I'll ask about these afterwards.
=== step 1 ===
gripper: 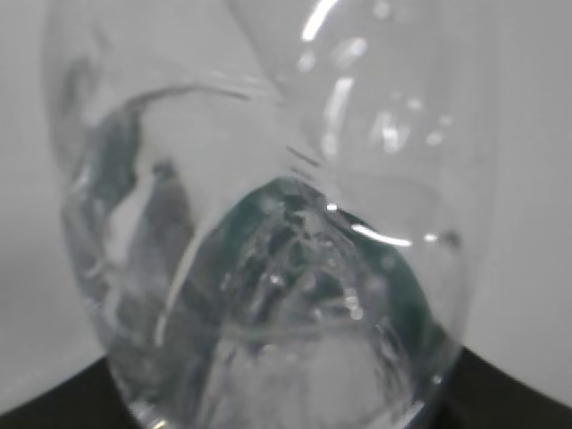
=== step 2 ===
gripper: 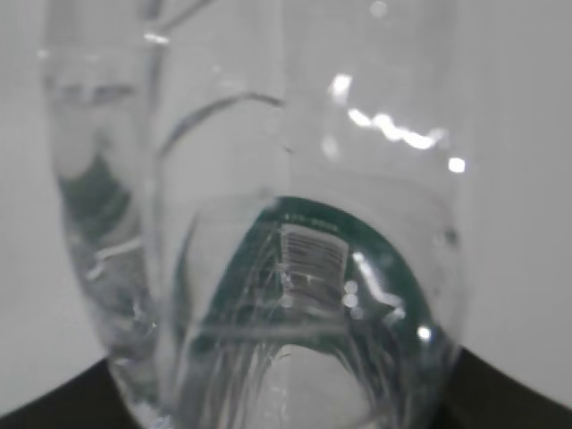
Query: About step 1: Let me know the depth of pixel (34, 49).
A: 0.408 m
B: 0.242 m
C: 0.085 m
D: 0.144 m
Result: B
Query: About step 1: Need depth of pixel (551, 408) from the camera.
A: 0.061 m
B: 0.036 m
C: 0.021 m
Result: A
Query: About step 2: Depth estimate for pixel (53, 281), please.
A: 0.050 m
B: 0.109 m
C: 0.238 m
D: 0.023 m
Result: C
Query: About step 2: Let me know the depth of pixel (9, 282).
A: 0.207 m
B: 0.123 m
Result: A
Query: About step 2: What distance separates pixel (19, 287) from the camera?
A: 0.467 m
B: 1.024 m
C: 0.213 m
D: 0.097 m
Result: C
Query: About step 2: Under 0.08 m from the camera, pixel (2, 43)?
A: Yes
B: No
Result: B
